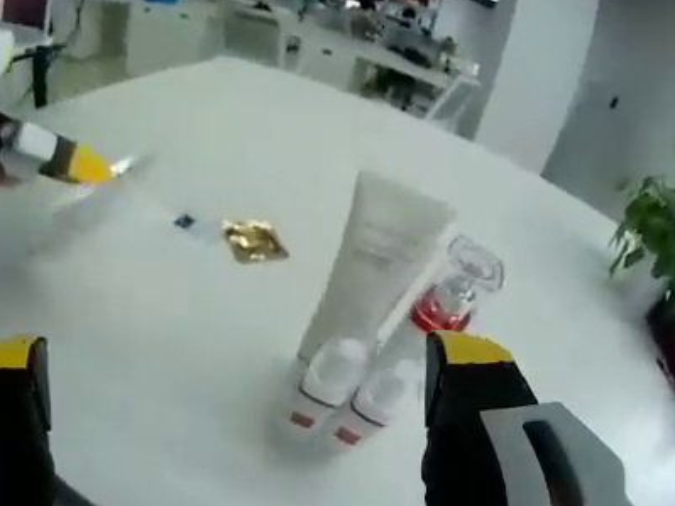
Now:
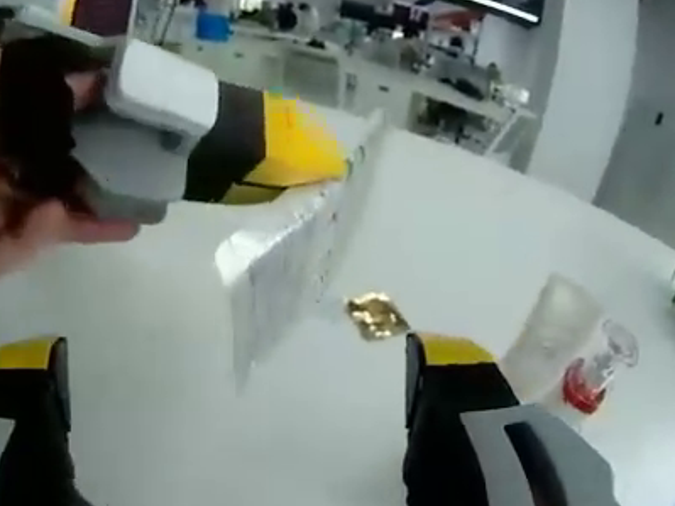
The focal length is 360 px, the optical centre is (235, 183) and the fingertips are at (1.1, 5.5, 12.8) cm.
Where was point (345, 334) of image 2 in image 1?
[221, 256]
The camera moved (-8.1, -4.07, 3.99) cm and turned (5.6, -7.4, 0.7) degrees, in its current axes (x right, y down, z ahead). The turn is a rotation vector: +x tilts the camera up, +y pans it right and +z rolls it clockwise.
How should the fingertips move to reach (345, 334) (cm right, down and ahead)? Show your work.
In image 1: (221, 256)
Lens distortion: too large to triangulate
Depth ≈ 33.2 cm
Right of the camera ≈ 11.3 cm
Down from the camera ≈ 15.5 cm
Offset = (right, down, depth) − fingertips = (11.3, 15.5, 33.2) − (1.1, 5.5, 12.8) = (10.2, 10.0, 20.4) cm
Between the fingers? no
